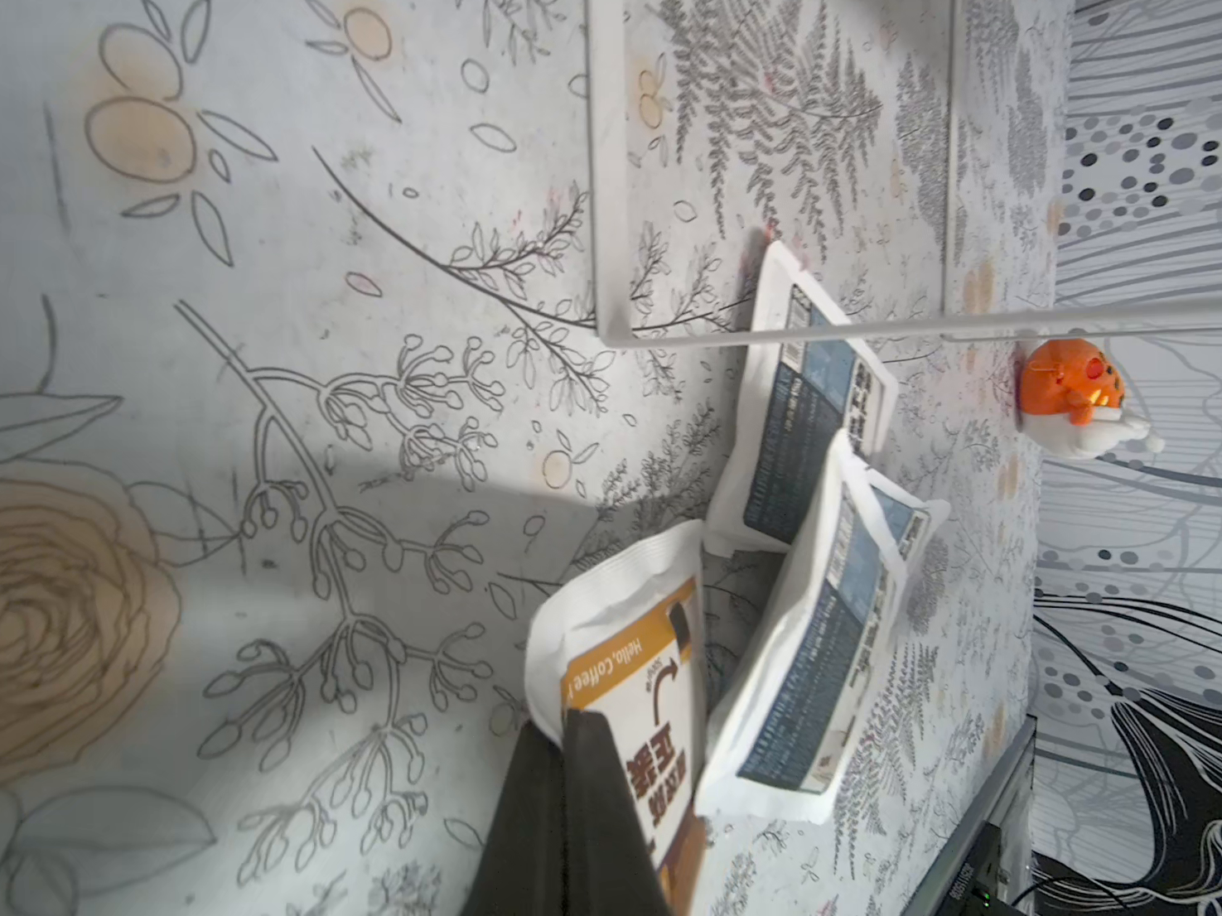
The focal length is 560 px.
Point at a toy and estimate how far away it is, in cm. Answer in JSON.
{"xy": [1079, 424], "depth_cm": 43.2}
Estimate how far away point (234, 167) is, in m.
0.088
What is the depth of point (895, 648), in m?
0.305
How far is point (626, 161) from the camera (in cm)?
14.4
